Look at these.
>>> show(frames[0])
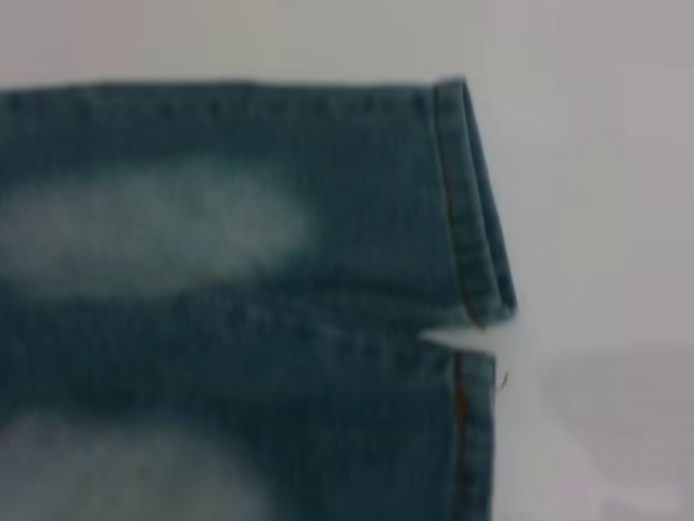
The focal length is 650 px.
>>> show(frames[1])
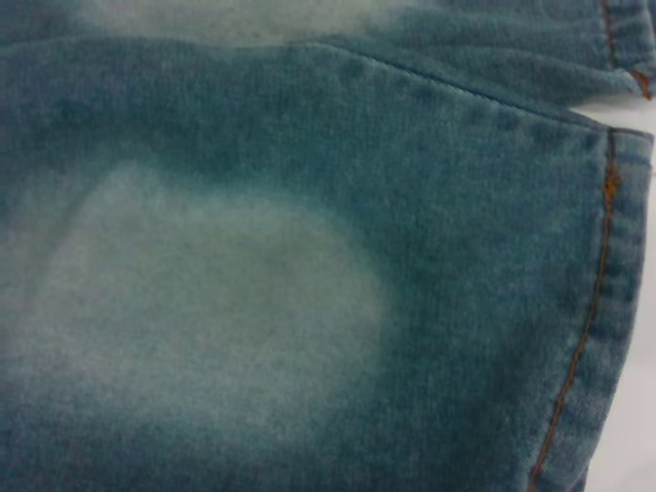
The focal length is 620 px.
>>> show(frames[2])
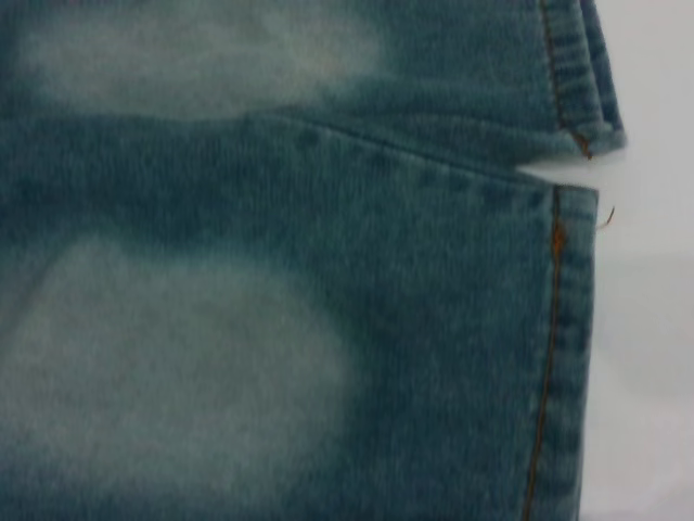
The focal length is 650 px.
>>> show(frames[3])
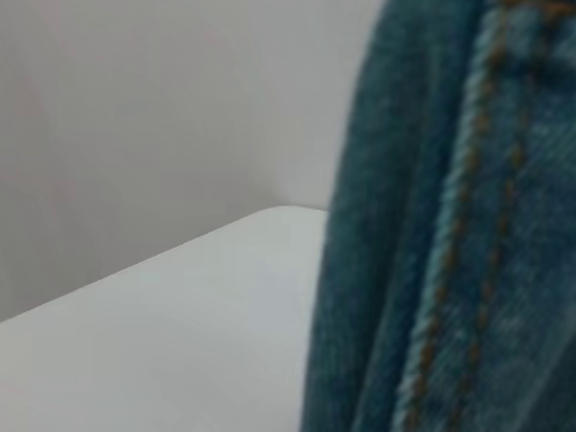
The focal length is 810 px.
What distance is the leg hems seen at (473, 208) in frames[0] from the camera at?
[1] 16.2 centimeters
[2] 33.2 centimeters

2

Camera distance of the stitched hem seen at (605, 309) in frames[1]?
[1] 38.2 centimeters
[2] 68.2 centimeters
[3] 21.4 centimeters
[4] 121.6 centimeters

3

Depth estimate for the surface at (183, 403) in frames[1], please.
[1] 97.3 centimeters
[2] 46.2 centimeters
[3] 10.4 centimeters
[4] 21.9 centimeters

4

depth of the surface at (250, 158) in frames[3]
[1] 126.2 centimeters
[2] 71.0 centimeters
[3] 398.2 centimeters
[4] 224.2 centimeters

2

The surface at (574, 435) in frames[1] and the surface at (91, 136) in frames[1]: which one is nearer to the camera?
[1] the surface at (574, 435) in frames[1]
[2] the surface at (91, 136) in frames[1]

1

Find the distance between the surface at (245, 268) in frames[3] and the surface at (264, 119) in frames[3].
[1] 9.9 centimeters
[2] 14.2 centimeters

2

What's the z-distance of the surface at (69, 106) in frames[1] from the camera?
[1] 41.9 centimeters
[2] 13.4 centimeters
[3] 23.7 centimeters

3

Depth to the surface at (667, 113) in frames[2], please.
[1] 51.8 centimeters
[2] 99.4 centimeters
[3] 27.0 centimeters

3

